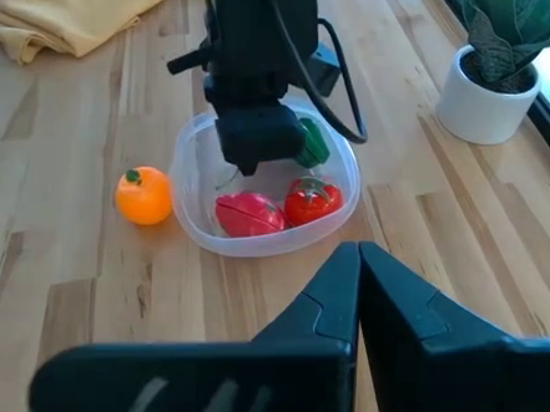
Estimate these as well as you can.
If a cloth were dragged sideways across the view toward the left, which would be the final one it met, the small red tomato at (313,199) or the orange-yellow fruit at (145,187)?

the orange-yellow fruit

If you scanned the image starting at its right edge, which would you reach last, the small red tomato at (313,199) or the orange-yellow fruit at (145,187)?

the orange-yellow fruit

